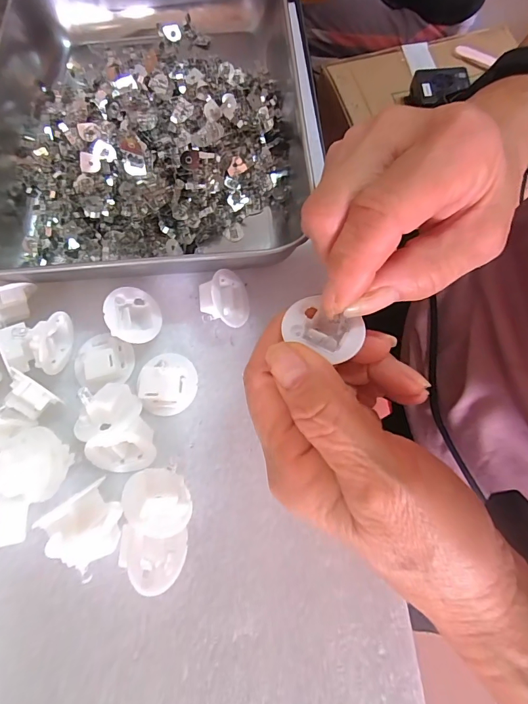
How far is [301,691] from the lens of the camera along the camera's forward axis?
20.1 centimetres

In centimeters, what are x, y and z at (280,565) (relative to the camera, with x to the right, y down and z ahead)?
(0.7, 9.4, 20.8)

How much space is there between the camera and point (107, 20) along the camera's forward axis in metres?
0.27

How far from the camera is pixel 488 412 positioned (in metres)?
0.29

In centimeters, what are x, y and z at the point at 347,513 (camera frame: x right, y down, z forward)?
(2.7, 5.0, 14.4)

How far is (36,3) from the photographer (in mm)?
250

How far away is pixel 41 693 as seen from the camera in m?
0.20

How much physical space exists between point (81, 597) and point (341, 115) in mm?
750

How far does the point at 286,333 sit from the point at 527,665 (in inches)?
5.13

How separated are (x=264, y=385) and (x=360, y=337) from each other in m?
0.04

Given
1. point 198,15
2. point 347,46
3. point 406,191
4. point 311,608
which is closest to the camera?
point 406,191

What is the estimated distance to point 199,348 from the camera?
229 millimetres

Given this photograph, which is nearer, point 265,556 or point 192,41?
point 265,556

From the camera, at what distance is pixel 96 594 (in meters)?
0.21

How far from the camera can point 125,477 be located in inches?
8.52

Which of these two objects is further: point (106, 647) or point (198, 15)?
point (198, 15)

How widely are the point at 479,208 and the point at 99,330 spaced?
204 mm

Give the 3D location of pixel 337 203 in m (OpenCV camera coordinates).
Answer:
(0.026, -0.055, 0.136)

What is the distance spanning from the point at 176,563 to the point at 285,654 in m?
0.06

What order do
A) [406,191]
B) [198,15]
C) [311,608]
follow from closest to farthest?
1. [406,191]
2. [311,608]
3. [198,15]

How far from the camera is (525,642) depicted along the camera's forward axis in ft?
0.50

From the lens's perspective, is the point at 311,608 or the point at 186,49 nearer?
the point at 311,608

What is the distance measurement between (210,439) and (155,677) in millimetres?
97
